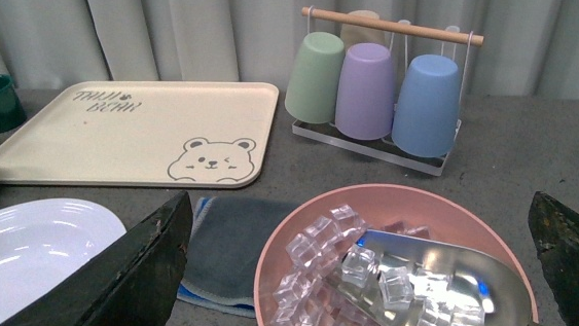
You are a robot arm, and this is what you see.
The metal scoop — how much sideways and how much up or down to line up?
A: 11.1cm to the left / 18.7cm up
B: 11.1cm to the left / 18.7cm down
C: 11.1cm to the right / 18.7cm down
D: 11.1cm to the right / 18.7cm up

C

